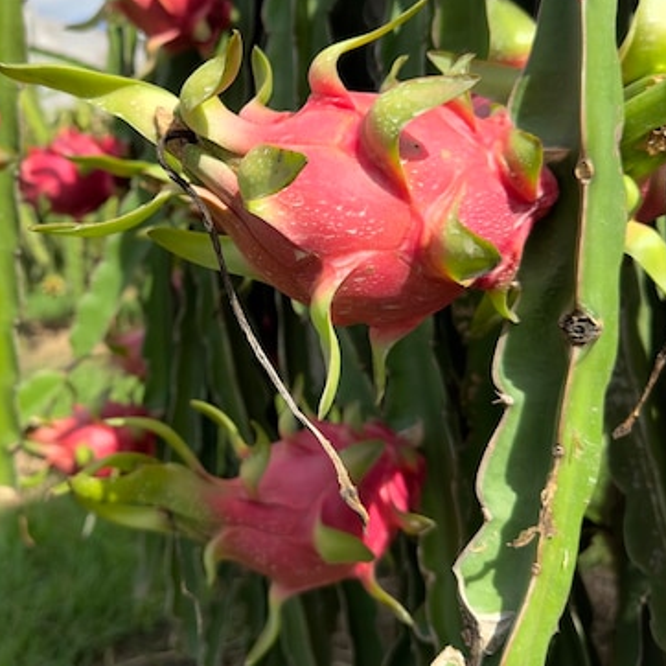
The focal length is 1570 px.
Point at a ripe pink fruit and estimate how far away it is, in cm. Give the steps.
Pixel: (276, 510)
Edges: (78, 499), (416, 517)
Apparent size = √((416 − 78)² + (517 − 499)²) = 338 px
Real size ≈ 15.4 cm
Distance = focal length × real size ÷ apparent size = 1570 × 15.4 ÷ 338 = 71.5 cm
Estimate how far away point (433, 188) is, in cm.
56.6
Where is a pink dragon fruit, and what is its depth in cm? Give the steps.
Pixel: (368, 192)
Edges: (184, 155), (534, 221)
Apparent size = √((534 − 184)² + (221 − 155)²) = 356 px
Real size ≈ 12.8 cm
Distance = focal length × real size ÷ apparent size = 1570 × 12.8 ÷ 356 = 56.4 cm
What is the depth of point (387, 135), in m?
0.554
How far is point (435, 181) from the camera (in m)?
0.566
